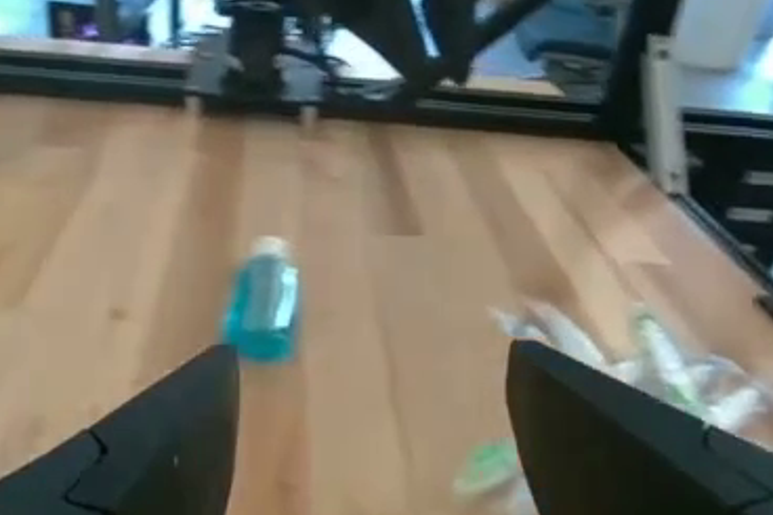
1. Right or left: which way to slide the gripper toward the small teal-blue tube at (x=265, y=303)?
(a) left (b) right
(a)
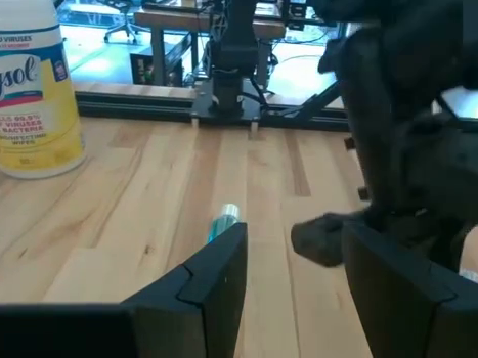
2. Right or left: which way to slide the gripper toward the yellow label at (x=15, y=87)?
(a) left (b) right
(a)
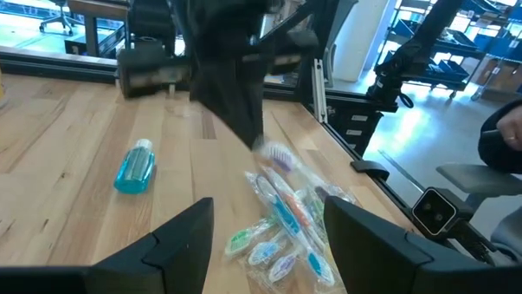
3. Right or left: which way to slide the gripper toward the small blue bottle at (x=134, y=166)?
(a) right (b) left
(b)
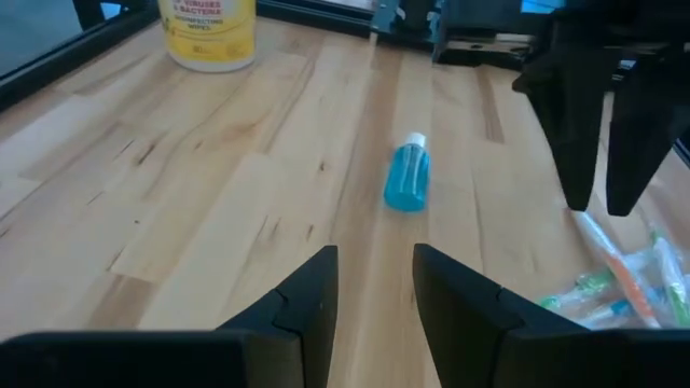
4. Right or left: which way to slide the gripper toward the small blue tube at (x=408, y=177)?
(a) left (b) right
(b)
